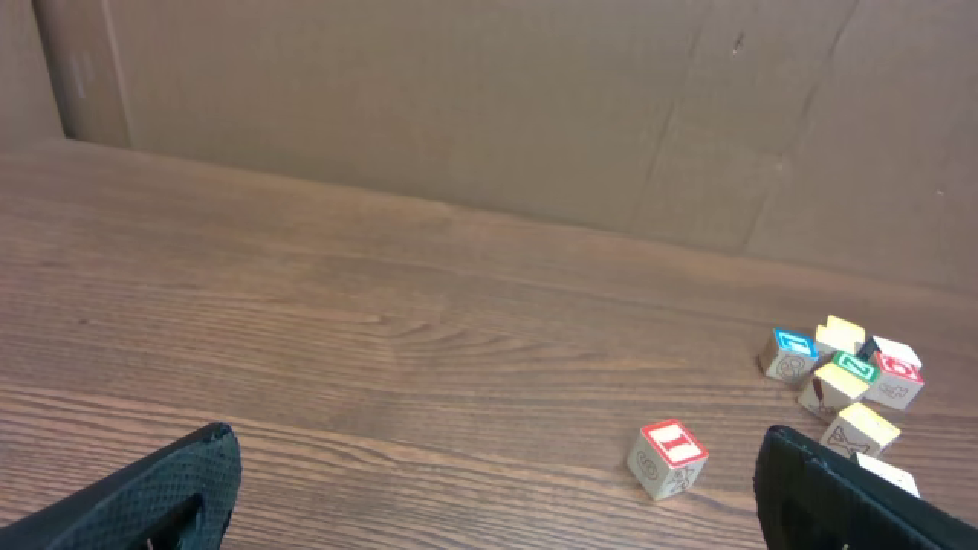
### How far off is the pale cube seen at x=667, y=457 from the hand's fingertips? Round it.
22 centimetres

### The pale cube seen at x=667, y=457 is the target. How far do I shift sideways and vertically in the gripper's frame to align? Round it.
Right by 10 centimetres, down by 14 centimetres

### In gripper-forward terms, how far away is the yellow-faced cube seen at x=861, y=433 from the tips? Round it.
18 centimetres

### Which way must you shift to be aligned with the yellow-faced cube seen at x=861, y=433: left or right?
Right

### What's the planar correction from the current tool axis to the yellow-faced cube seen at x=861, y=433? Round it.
Right by 24 centimetres, down by 16 centimetres

